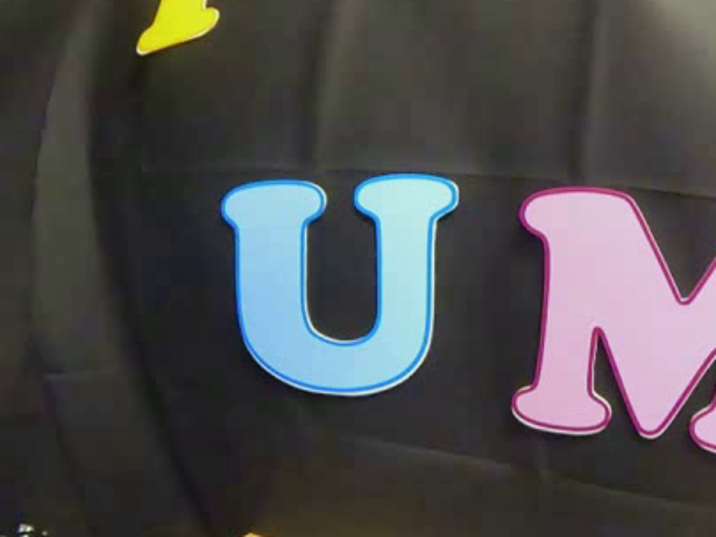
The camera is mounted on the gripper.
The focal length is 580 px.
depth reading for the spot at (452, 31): 66.2cm
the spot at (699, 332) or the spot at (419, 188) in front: The spot at (699, 332)
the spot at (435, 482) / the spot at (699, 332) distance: 39.7cm
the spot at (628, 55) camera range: 56.3cm
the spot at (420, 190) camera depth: 67.6cm
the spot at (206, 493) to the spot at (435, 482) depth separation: 21.2cm
